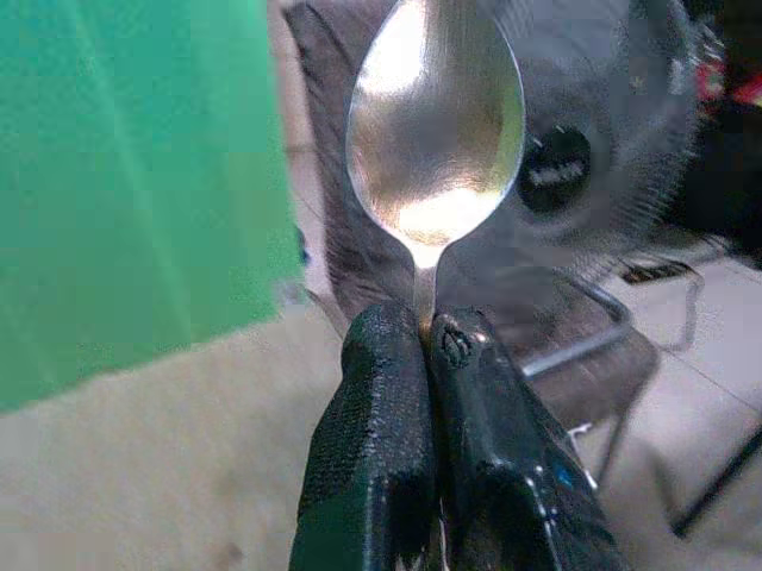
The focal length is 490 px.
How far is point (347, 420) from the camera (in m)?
0.065
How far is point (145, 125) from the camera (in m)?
0.218
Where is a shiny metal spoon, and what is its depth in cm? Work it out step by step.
Pixel: (435, 132)
Endpoints: (349, 170), (517, 170)
Size in pixels = 517 - 349 = 168 px
Actual size ≈ 4.1 cm
Depth = focal length · actual size / size in pixels = 490 · 4.1 / 168 = 12.0 cm
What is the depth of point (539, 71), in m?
0.474
